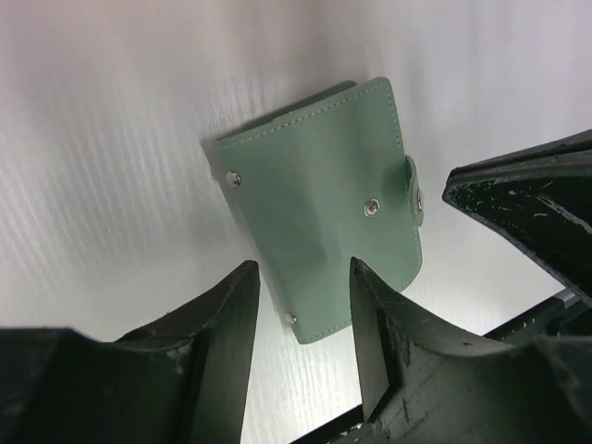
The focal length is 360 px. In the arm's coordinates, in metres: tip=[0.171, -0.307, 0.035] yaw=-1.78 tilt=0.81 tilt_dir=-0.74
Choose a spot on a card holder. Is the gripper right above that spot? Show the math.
Card holder: pixel (319, 173)
Going straight down, the gripper lands at: (287, 259)
Gap right in the picture: about 0.013 m
Gap up in the picture: about 0.038 m
Picture right, in the arm's axes = (cos(yaw), sin(yaw)) = (cos(-1.78), sin(-1.78)) = (-0.208, -0.978)
Picture up, in the arm's axes = (-sin(yaw), cos(yaw)) = (0.978, -0.208)
Move = gap right * picture right + gap up * picture up = 0.013 * (-0.208, -0.978) + 0.038 * (0.978, -0.208) = (0.034, -0.021) m
Target = tip + move = (0.171, -0.307) + (0.034, -0.021) = (0.205, -0.328) m
Distance to move = sqrt(0.034^2 + (-0.021)^2) = 0.040 m
Lined up (within 0.02 m)? 0.040 >= 0.02, so no
